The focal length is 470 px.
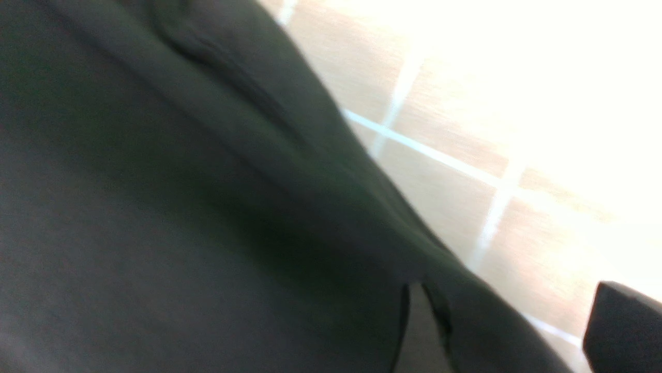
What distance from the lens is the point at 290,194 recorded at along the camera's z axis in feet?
0.52

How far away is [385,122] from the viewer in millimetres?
168

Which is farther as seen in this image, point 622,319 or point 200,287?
point 200,287

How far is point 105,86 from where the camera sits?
0.527 ft

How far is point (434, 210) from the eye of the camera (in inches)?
6.63

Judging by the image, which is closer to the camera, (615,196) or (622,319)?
(622,319)

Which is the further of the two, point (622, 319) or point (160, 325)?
point (160, 325)

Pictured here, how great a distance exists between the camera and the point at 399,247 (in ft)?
0.53

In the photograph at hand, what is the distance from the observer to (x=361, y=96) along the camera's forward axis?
0.17m

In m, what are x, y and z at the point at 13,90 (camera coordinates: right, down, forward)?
(-0.106, -0.033, 0.157)

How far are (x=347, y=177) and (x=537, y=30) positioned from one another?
3.39 inches

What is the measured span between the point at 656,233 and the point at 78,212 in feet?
0.66

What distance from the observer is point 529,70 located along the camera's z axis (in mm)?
167

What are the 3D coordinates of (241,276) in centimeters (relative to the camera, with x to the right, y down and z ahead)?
(-3.0, 2.9, 15.8)

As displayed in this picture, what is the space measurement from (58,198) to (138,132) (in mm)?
34

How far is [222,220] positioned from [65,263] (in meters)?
0.05

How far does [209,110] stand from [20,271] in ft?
0.27

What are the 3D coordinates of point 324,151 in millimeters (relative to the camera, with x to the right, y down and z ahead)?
(-2, -14, 161)

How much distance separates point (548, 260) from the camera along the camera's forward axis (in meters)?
0.17

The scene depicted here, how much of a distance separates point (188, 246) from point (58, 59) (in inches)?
3.05

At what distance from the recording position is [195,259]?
0.16m
